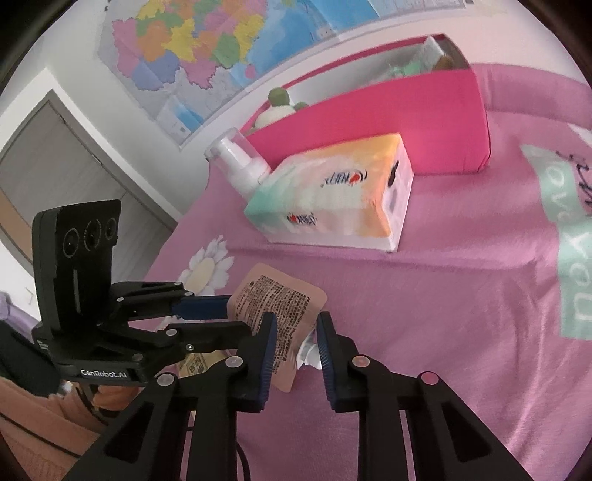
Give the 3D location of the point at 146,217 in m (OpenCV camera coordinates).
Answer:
(-0.956, -0.274, 1.197)

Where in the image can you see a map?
(221, 44)

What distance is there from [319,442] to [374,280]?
0.362ft

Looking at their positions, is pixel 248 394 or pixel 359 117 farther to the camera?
pixel 359 117

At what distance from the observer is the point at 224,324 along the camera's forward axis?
5.04 inches

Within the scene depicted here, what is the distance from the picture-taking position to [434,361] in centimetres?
9.6

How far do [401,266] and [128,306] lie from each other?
0.207m

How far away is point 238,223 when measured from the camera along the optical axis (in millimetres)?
313

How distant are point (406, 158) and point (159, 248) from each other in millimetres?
1480

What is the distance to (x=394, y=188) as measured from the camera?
0.136 m

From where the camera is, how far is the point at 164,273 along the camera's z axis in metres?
0.397

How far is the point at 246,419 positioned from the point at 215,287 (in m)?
0.161

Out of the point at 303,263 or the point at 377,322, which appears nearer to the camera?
the point at 377,322

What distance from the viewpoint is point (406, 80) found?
0.103m

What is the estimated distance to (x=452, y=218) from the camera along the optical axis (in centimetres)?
13.5

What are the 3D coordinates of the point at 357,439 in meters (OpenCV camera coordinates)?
(0.033, 0.097, 0.092)

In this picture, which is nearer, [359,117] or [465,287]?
[465,287]

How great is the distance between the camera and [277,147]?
0.729 feet
